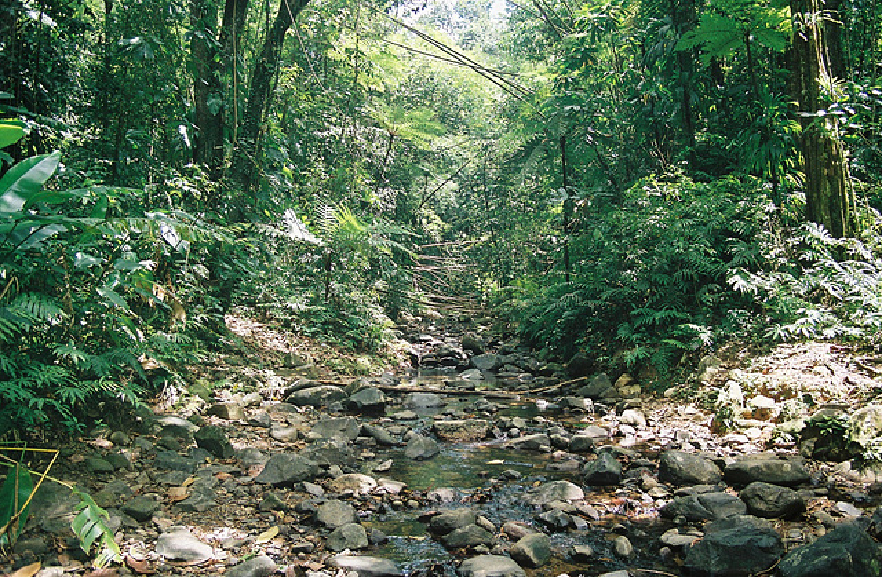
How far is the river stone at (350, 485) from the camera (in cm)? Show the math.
Opposite edges: (328, 483), (377, 484)
Physical size ≈ 31.8 cm
Size in pixels = sqrt((377 - 328)^2 + (484 - 483)^2) = 49 px
Focal length ≈ 540 px
Depth = focal length * physical size / size in pixels = 540 * 31.8 / 49 = 350.4 cm
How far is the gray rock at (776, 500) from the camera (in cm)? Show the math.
Opposite edges: (739, 494), (805, 508)
Physical size ≈ 36.1 cm
Size in pixels = sqrt((805 - 739)^2 + (508 - 494)^2) = 67 px
Depth = focal length * physical size / size in pixels = 540 * 36.1 / 67 = 291.0 cm
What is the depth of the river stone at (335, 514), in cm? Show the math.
Opposite edges: (314, 515), (356, 516)
Physical size ≈ 23.3 cm
Size in pixels = sqrt((356 - 314)^2 + (516 - 515)^2) = 42 px
Depth = focal length * physical size / size in pixels = 540 * 23.3 / 42 = 299.6 cm
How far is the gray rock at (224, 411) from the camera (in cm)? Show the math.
Opposite edges: (208, 411), (244, 414)
Physical size ≈ 29.1 cm
Size in pixels = sqrt((244 - 208)^2 + (414 - 411)^2) = 36 px
Depth = focal length * physical size / size in pixels = 540 * 29.1 / 36 = 436.5 cm
